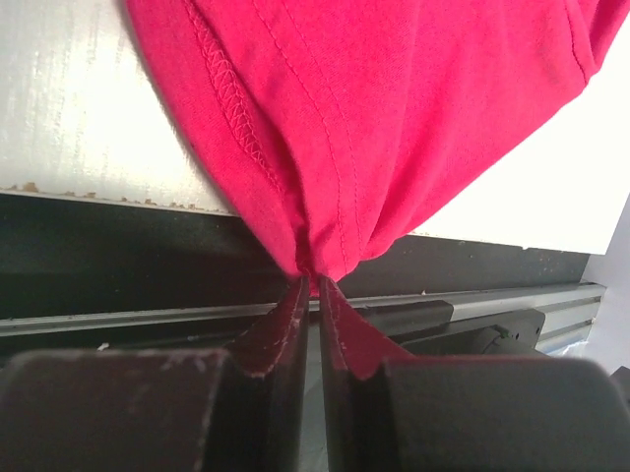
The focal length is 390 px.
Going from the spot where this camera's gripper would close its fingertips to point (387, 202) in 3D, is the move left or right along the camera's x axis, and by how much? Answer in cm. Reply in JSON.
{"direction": "right", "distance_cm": 2.9}

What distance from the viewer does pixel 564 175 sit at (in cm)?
26.7

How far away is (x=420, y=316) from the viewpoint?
20.0 cm

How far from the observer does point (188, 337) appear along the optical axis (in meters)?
0.118

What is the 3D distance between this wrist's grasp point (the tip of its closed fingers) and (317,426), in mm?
66

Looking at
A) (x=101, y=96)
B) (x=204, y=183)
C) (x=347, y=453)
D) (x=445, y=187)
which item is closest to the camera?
(x=347, y=453)

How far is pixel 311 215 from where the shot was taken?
123 millimetres

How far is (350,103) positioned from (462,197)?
0.336ft

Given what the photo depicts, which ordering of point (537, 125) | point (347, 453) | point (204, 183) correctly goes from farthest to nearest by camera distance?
1. point (537, 125)
2. point (204, 183)
3. point (347, 453)

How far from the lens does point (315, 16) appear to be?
0.338 ft

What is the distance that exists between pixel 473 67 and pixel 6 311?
17.8 cm

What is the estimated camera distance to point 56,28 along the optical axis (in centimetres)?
7.6

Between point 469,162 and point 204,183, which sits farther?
point 469,162

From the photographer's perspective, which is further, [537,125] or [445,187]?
[537,125]

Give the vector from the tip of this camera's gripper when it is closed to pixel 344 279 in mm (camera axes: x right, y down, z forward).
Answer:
(14, 0, 30)

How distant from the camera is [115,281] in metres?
0.104

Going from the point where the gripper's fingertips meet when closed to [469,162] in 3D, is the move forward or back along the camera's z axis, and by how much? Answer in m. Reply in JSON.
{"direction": "forward", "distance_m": 0.026}

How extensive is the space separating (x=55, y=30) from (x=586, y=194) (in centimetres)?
35.5

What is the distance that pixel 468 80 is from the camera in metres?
0.157

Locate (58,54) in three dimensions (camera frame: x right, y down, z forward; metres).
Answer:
(-0.053, -0.038, 0.078)

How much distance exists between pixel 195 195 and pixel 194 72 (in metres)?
0.031

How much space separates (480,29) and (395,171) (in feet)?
0.224

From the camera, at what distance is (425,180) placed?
15.4cm

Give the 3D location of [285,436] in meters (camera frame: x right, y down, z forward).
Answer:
(-0.006, 0.038, 0.074)

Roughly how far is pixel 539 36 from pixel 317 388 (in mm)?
188

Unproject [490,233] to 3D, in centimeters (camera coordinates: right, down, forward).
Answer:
(10.2, -0.5, 22.4)
